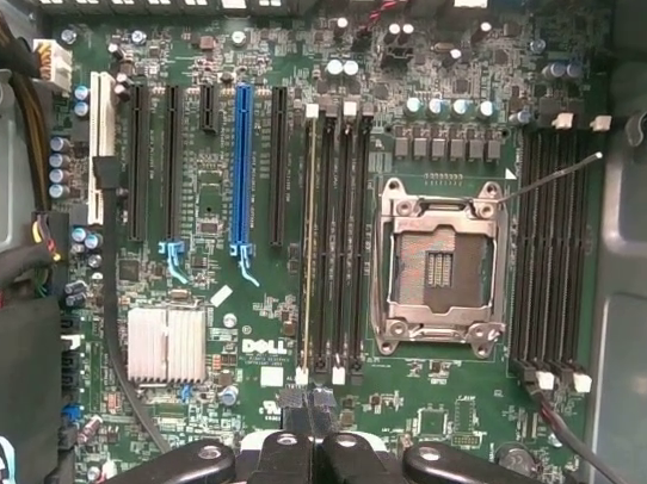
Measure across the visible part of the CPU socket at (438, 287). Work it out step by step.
True size ≈ 8.4 cm
Edges: (437, 342), (442, 197)
Size in the image = √((442 - 437)² + (342 - 197)²) = 145 px
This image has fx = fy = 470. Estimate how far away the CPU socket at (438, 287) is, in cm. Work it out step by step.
Depth = focal length × true size / size in the image = 470 × 8.4 / 145 = 27.2 cm
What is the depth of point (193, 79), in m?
0.28
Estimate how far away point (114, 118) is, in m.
0.28
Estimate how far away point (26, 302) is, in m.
0.23
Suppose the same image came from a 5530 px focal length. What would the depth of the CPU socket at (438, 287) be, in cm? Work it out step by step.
Depth = focal length × true size / size in the image = 5530 × 8.4 / 145 = 320.4 cm
